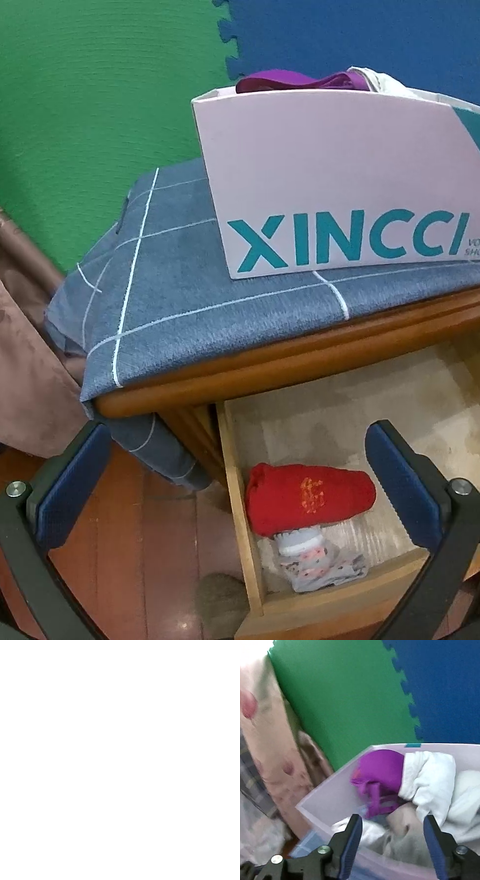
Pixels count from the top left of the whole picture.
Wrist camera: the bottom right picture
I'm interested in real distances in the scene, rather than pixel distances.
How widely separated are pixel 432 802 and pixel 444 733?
311 mm

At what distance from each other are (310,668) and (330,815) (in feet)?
1.894

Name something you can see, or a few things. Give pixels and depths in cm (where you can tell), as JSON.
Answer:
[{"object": "purple bra", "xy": [382, 771], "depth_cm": 26.6}, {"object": "grey sock", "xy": [406, 840]}]

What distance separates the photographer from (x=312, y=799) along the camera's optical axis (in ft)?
0.918

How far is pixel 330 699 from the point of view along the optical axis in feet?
2.067

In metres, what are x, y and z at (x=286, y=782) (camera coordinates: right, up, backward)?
(-0.359, -0.101, -0.741)

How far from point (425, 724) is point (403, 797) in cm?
30.8

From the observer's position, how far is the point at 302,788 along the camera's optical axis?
74.3 centimetres

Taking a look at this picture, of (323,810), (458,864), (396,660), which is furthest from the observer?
(396,660)

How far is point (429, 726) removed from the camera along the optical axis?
17.35 inches

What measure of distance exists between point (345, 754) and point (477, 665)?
617 mm

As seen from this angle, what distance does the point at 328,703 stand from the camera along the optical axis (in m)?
0.653

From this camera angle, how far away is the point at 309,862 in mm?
68

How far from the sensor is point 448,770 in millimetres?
202

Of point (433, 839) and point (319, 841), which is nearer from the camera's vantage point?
point (433, 839)

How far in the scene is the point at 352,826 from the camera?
0.333ft

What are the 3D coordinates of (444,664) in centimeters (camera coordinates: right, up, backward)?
(19.0, 23.9, -31.2)

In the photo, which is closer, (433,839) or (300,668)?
(433,839)
